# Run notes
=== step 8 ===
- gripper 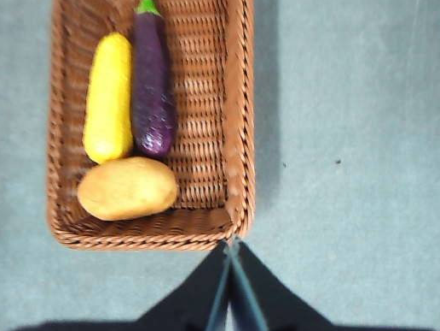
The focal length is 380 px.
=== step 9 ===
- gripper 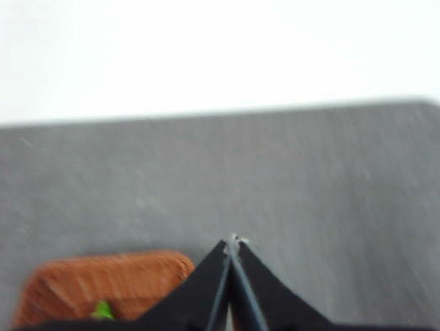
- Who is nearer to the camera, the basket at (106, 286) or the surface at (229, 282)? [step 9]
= surface at (229, 282)
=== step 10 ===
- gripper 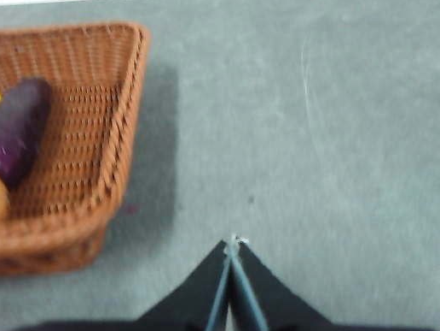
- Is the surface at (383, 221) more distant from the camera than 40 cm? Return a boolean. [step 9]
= True
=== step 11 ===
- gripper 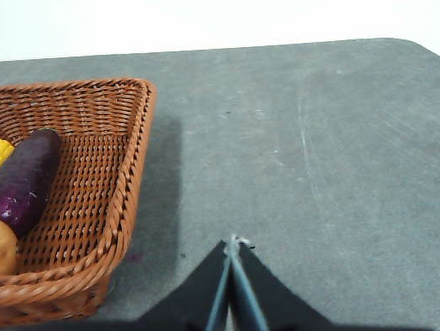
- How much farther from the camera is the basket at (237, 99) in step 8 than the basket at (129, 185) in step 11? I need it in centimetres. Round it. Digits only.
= 7
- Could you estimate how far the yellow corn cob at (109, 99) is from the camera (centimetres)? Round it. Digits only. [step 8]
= 37
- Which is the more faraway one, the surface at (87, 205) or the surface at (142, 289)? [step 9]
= surface at (87, 205)
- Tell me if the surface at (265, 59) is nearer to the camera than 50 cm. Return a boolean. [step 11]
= False
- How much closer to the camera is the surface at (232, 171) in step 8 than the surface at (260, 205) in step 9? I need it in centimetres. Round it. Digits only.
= 22
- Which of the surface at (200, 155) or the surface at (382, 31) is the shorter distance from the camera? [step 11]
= surface at (200, 155)
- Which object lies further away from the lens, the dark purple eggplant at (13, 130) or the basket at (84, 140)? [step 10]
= basket
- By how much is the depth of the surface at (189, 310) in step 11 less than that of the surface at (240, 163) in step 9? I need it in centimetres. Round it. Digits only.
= 55
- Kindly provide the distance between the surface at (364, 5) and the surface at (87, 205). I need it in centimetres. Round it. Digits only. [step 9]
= 50
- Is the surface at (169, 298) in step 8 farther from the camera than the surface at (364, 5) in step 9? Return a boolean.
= False
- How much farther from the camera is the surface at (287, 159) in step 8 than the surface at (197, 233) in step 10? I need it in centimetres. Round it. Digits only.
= 12
